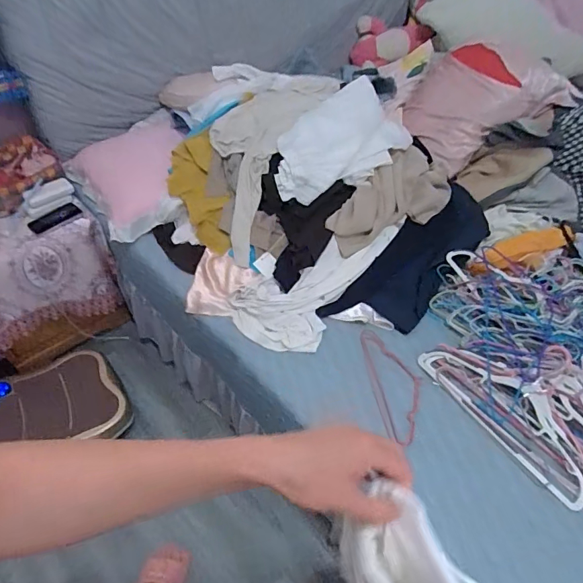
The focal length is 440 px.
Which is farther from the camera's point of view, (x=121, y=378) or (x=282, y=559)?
(x=121, y=378)

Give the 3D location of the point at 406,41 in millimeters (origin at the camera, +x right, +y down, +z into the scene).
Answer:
(388, -842, 1532)

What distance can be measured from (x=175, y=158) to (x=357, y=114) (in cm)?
54.5

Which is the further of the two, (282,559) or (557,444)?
(282,559)

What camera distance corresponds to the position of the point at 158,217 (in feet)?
4.220

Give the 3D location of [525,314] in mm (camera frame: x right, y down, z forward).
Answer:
(543, 54, 1007)

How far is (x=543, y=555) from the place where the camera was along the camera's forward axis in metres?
0.752

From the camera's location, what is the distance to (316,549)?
1157mm

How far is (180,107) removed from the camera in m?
1.435

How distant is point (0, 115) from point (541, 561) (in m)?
1.643

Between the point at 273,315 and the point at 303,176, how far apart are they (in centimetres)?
37.0

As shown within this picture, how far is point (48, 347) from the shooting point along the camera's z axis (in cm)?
151.6

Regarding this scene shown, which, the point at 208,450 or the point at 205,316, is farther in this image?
the point at 205,316

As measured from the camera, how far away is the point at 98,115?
1.441 m

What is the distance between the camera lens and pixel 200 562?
115.3cm

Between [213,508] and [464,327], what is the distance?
0.851 meters

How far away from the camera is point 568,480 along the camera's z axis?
789mm

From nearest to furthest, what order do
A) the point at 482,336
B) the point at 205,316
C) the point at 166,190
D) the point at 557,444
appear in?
the point at 557,444 → the point at 482,336 → the point at 205,316 → the point at 166,190

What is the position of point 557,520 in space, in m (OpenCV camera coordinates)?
(0.484, 0.415, 0.766)

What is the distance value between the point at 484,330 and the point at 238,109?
94.1 centimetres

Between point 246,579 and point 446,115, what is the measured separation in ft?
4.282

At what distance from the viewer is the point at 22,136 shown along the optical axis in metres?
1.307

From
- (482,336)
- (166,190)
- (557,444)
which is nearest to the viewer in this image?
(557,444)
